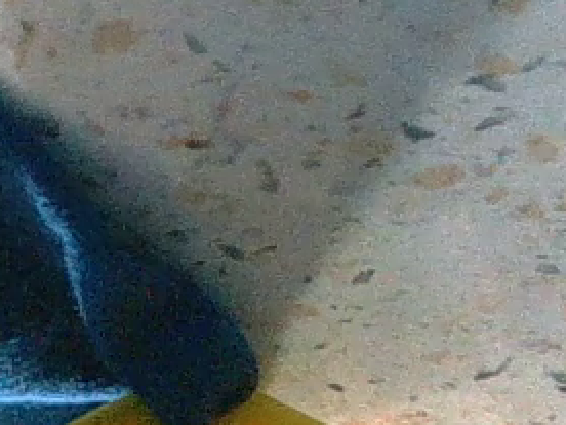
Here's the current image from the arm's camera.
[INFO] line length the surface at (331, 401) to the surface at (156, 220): 3.3 cm
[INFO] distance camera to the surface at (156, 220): 7.5 cm
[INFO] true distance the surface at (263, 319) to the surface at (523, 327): 2.6 cm
